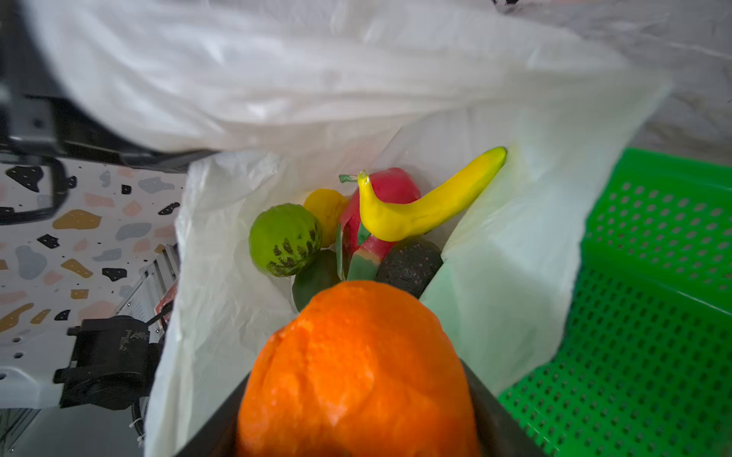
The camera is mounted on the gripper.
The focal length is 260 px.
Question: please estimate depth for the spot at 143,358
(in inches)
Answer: 12.5 in

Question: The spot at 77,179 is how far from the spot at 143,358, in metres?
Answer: 0.369 m

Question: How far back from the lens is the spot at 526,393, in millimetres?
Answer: 215 mm

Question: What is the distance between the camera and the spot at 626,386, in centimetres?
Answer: 19.4 cm

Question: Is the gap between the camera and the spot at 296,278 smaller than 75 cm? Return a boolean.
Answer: true

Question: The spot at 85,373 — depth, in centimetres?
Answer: 27.0 cm

